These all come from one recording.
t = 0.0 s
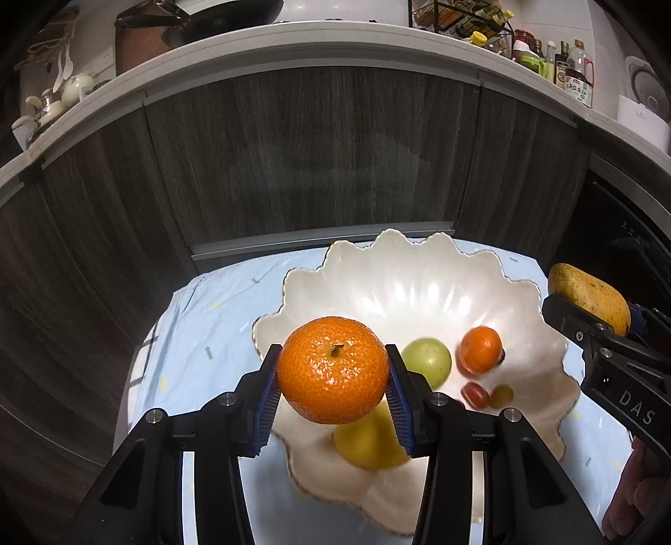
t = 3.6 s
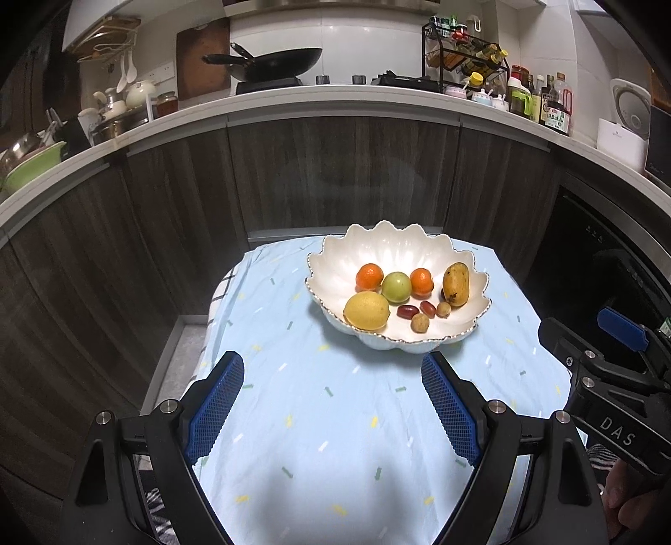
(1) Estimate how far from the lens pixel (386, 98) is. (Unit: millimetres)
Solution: About 459 millimetres.
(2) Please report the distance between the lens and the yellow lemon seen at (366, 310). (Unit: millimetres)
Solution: About 329 millimetres.
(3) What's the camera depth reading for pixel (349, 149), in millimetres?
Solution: About 562 millimetres.
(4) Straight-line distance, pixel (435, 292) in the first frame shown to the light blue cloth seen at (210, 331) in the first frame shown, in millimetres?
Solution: About 257 millimetres.
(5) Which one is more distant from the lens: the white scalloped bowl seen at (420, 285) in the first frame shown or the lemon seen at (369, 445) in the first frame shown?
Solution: The white scalloped bowl.
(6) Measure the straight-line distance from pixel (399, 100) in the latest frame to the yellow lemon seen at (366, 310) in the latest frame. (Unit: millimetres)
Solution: About 481 millimetres.
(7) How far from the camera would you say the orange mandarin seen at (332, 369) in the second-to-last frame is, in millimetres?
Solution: About 85 millimetres.
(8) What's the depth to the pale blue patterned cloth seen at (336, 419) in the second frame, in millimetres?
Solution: About 264 millimetres.
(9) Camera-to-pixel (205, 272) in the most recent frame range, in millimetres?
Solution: About 786 millimetres.
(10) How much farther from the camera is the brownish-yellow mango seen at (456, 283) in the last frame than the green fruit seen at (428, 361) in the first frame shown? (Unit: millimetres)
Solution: 173 millimetres.
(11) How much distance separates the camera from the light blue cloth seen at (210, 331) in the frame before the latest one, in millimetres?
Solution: About 263 millimetres.
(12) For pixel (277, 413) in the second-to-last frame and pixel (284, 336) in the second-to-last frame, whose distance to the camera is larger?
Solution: Pixel (284, 336) in the second-to-last frame.
